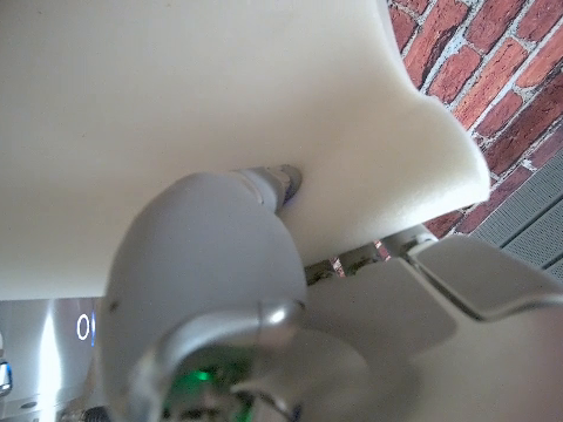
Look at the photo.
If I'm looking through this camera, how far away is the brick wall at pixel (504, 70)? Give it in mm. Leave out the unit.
464
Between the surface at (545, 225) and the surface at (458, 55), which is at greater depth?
surface at (545, 225)
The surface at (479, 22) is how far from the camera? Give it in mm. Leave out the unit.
425
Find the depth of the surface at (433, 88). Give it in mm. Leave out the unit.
484
